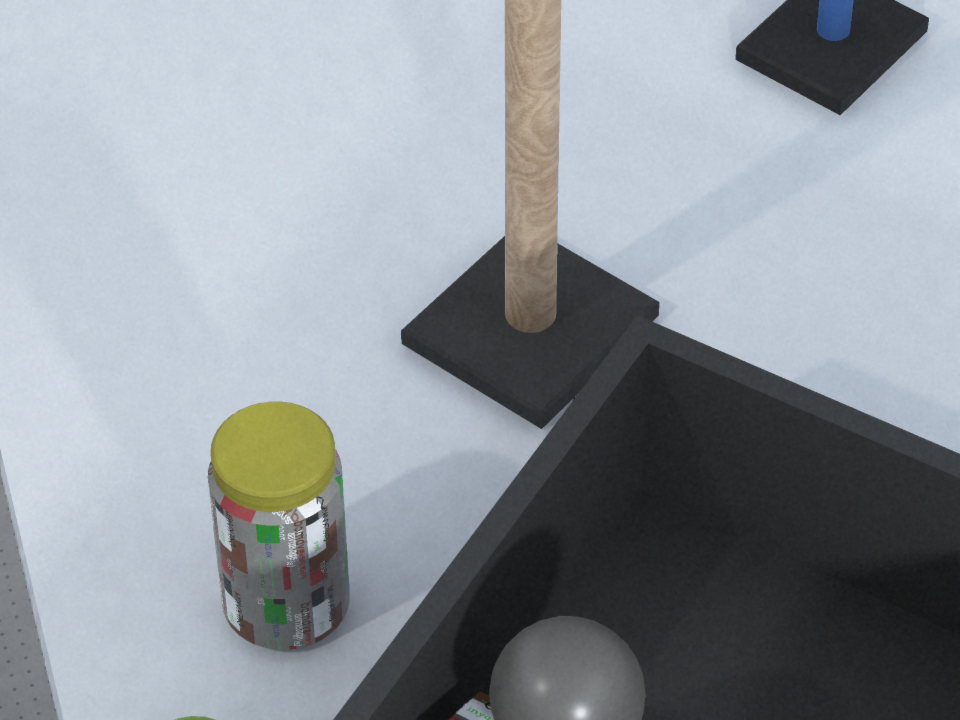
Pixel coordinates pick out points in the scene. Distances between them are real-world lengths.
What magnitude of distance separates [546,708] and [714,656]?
19.1 cm

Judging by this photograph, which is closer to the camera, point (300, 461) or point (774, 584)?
point (300, 461)

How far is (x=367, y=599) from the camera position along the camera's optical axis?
5.374 feet

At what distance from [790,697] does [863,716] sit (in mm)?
37

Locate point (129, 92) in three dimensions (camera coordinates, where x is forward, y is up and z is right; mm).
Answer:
(1882, 157, -205)

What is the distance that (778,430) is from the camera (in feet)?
5.19

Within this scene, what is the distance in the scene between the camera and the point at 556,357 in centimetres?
172.5

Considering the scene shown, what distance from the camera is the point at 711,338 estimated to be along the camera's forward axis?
5.750 ft

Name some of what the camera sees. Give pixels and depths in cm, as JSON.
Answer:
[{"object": "jar", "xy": [279, 525], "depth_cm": 153.4}]

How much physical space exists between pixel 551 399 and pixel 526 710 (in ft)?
0.97

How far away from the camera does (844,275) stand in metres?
1.78

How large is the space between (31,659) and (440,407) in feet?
2.99

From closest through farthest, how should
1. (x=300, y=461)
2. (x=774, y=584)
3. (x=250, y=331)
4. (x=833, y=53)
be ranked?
(x=300, y=461), (x=774, y=584), (x=250, y=331), (x=833, y=53)

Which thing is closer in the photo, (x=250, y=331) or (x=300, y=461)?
(x=300, y=461)

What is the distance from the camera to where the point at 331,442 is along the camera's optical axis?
154.2 cm

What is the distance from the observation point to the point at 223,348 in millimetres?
1750

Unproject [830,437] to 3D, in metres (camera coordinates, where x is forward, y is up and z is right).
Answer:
(1.565, -0.038, 0.171)

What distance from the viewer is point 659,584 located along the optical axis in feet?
5.38
